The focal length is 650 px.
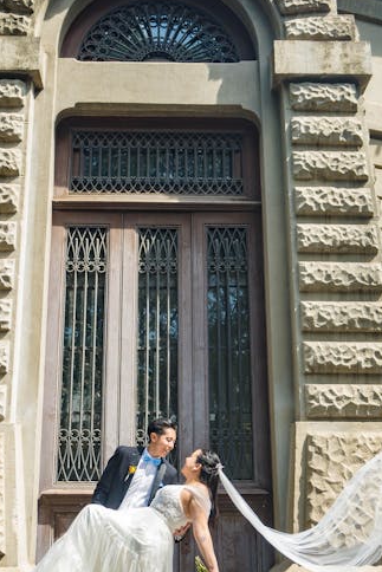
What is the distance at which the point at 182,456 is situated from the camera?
6.90m

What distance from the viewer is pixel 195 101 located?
790cm

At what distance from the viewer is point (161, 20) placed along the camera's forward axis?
8.82 meters

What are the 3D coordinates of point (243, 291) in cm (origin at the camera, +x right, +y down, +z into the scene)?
(61, 7, 764)

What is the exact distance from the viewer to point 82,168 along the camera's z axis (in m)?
8.04

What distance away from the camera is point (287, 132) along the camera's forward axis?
7577mm

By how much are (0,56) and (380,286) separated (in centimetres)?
495

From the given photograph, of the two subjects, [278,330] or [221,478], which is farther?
[278,330]

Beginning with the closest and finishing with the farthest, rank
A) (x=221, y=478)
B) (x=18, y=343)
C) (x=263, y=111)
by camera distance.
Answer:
(x=221, y=478) → (x=18, y=343) → (x=263, y=111)

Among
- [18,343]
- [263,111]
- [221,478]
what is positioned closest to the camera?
[221,478]

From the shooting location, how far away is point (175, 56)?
861cm

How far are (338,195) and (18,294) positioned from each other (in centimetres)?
362

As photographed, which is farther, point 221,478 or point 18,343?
point 18,343

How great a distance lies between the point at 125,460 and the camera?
5170 millimetres

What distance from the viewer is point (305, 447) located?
6.28m

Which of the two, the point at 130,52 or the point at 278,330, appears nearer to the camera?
the point at 278,330

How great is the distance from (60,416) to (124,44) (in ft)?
16.0

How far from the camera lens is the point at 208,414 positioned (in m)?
7.10

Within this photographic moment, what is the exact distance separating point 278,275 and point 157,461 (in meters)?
2.84

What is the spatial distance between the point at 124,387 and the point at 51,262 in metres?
1.71

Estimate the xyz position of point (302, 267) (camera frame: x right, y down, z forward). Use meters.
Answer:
(1.18, -0.19, 6.96)

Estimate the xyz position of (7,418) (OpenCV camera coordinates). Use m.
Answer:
(-1.80, 1.30, 6.24)

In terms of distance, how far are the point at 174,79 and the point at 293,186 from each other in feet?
6.56
